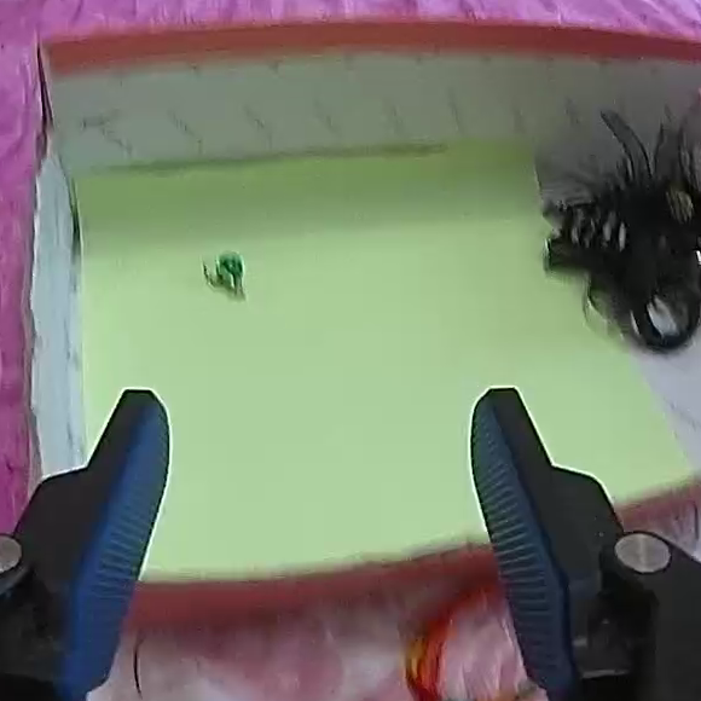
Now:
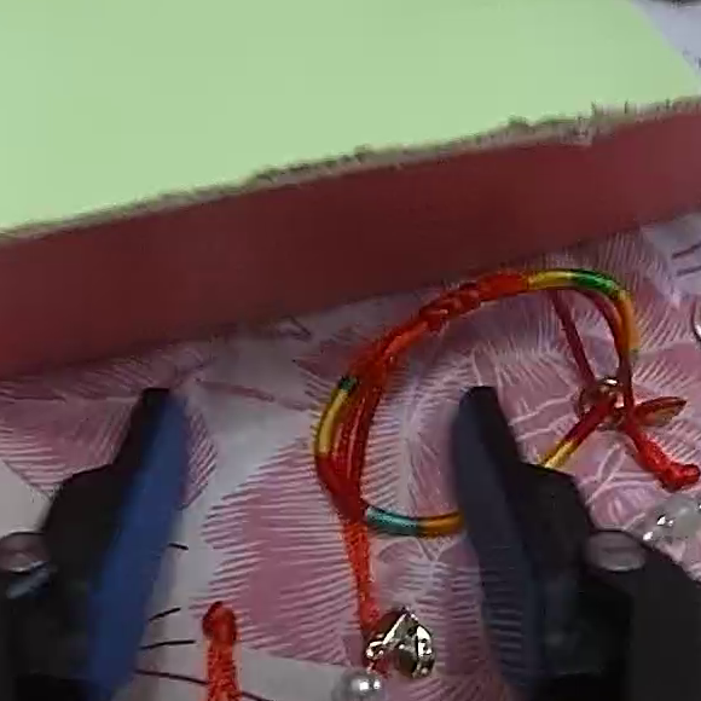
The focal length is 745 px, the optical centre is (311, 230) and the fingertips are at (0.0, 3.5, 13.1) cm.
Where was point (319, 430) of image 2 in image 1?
[409, 661]
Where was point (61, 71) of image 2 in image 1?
[225, 398]
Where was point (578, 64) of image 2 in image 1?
[586, 421]
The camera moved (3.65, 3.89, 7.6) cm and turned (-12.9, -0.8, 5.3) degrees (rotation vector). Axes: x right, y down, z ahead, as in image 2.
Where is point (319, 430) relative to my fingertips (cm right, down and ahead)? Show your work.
Match in image 1: (409, 661)
Lens distortion: too large to triangulate
Estimated depth ~ 12.1 cm
Right of the camera = (x - centre x) * depth / focal length = (319 - 311) * 12.1 / 745 = 0.1 cm
Down from the camera = (y - centre y) * depth / focal length = (430 - 230) * 12.1 / 745 = 3.2 cm
From the fingertips = (right, down, depth) - fingertips = (0.1, 3.2, 12.1) - (0.0, 3.5, 13.1) = (0.1, -0.3, -1.0) cm
Is that point where the fingertips would close? yes
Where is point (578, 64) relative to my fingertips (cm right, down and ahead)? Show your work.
Match in image 1: (586, 421)
Lens distortion: too large to triangulate
Estimated depth ~ 16.9 cm
Right of the camera ~ 6.5 cm
Down from the camera ~ -4.0 cm
From the fingertips = (right, down, depth) - fingertips = (6.5, -4.0, 16.9) - (0.0, 3.5, 13.1) = (6.5, -7.5, 3.8) cm
Is that point where the fingertips would close? no
